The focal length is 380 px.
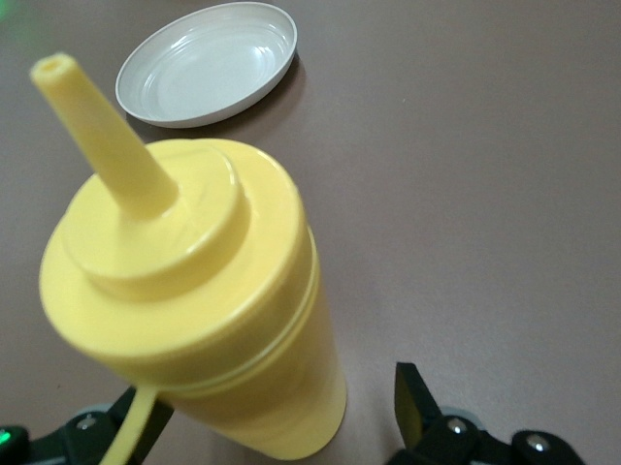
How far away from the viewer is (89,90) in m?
0.068

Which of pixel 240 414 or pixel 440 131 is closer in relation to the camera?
pixel 240 414

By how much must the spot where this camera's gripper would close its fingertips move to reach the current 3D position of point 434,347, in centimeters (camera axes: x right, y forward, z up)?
(8.1, 5.3, -0.6)

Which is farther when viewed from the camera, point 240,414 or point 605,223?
point 605,223

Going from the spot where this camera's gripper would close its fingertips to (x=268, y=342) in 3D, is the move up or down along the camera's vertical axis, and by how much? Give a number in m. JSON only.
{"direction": "up", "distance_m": 0.035}

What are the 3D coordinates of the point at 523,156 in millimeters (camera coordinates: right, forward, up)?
(153, 272, 57)

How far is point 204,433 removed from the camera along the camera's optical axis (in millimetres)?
218

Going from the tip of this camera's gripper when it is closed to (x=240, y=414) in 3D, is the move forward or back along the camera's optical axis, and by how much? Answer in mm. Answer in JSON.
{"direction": "back", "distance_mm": 53}

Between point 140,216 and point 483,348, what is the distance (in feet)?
0.651

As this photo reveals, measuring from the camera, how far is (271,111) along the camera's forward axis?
356mm

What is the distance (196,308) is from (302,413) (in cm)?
8.4

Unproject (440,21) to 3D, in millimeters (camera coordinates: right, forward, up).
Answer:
(128, 375, 214)

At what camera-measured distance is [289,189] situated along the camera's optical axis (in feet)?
0.299

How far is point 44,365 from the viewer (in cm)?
26.4

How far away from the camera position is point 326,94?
0.352 meters

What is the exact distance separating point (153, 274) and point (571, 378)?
0.216 m

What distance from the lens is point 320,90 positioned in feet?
1.171

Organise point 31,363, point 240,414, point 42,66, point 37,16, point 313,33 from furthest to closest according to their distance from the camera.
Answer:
point 37,16, point 313,33, point 31,363, point 240,414, point 42,66

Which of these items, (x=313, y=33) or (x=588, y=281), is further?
(x=313, y=33)

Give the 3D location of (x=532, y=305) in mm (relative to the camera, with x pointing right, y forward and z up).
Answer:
(128, 217, -42)

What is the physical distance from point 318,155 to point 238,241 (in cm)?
24.1

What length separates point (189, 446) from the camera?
0.709 feet

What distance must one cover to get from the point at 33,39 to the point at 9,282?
438 mm

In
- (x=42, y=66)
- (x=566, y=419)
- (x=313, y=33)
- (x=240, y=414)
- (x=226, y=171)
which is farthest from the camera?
(x=313, y=33)

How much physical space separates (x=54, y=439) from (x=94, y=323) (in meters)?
0.050

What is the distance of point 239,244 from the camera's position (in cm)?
8.3

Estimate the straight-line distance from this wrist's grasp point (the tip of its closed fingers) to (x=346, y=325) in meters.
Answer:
0.077
